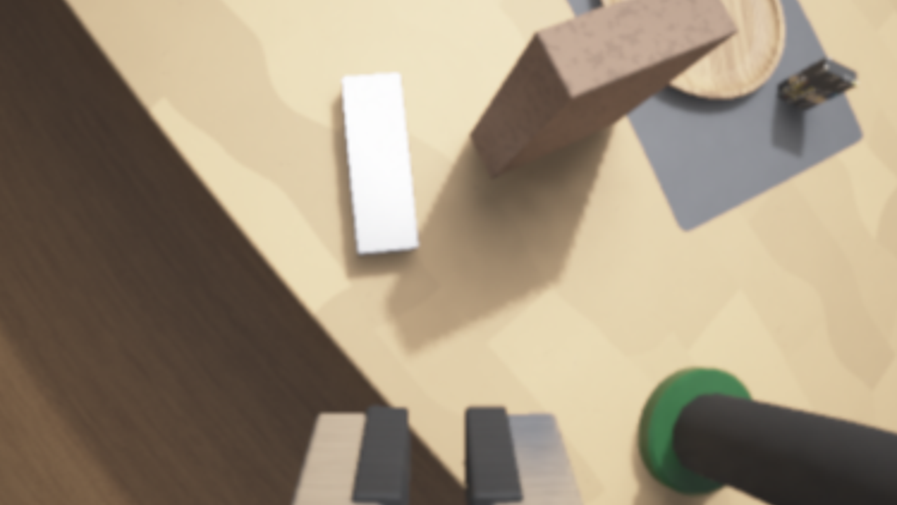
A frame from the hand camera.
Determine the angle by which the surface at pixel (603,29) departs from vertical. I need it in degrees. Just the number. 90
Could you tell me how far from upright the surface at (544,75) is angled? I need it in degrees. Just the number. 1
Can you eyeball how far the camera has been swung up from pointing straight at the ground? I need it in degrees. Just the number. 11
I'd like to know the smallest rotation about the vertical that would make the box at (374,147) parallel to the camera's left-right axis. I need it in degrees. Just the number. 83
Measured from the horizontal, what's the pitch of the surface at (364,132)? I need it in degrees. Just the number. 0
